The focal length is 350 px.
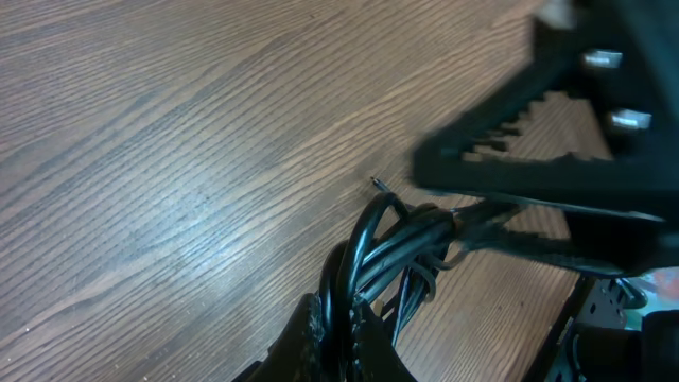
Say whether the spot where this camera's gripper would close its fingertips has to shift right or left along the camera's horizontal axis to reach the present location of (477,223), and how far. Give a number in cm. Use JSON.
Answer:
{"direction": "right", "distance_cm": 5.5}

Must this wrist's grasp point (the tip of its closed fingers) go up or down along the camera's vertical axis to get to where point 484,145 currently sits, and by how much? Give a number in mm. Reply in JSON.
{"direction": "up", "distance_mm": 50}

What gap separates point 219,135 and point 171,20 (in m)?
0.132

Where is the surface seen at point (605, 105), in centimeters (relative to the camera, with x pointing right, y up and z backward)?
(8.0, 2.6, -10.3)

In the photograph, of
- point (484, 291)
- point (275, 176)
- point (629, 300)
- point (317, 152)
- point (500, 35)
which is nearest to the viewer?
point (275, 176)

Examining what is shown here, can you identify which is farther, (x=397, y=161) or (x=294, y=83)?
(x=397, y=161)

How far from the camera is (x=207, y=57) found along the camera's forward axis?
0.353m

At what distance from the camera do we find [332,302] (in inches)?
3.86

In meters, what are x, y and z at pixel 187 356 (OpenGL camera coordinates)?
(-0.124, -0.133, -0.276)

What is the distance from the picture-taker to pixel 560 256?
0.169 m

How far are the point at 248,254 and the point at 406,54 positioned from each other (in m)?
0.335

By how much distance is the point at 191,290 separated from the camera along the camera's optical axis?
0.290 m

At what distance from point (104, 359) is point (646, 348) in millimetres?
460

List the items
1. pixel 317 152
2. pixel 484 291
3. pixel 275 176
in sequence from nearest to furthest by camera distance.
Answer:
pixel 275 176 → pixel 317 152 → pixel 484 291

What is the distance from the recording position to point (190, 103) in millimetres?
333

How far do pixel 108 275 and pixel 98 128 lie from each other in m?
0.126

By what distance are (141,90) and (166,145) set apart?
0.058m

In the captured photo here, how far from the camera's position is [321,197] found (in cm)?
36.1

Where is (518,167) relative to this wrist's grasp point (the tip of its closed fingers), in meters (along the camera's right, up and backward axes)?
(0.056, 0.041, -0.011)

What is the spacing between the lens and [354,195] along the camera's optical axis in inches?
14.85

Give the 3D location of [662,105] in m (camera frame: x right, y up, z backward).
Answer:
(0.083, 0.022, -0.088)

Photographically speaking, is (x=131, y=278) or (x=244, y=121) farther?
(x=244, y=121)

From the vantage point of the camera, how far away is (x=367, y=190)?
1.263 ft

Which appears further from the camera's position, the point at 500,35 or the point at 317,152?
the point at 500,35

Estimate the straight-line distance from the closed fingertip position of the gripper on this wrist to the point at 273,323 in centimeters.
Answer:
23.7

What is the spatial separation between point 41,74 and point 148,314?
222 mm

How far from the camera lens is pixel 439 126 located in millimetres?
452
